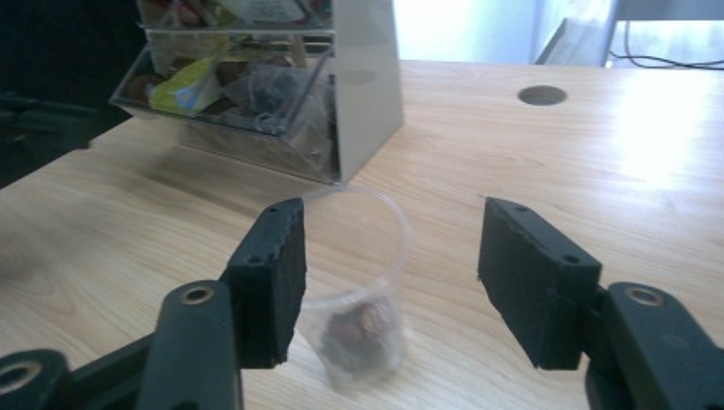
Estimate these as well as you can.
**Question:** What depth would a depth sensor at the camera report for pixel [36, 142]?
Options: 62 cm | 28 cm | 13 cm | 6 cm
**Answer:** 28 cm

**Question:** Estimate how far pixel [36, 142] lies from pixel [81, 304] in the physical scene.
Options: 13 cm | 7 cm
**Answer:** 13 cm

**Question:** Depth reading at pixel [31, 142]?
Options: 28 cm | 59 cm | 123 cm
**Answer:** 28 cm

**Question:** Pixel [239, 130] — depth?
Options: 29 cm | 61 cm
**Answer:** 29 cm

